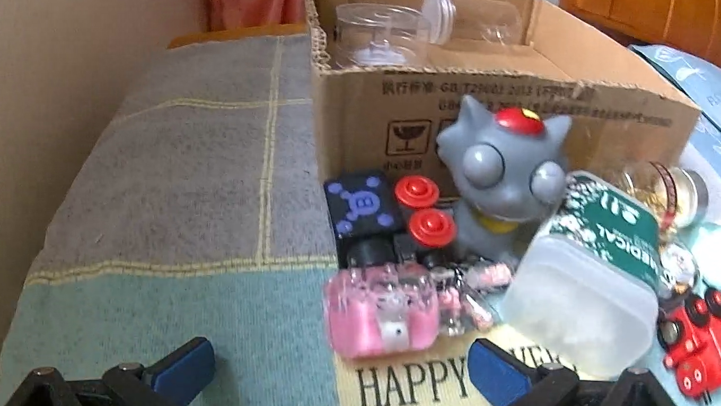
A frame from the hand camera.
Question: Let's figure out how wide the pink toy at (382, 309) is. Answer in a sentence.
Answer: The physical width of the pink toy at (382, 309) comes out to 4.1 cm.

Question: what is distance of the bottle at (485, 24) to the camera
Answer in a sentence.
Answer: The bottle at (485, 24) is at a depth of 34.6 cm.

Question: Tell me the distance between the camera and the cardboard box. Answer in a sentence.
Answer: The distance from the camera to the cardboard box is 16.1 cm.

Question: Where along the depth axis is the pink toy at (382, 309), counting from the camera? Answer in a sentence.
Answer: Measured from the camera, the pink toy at (382, 309) is 13.5 cm away.

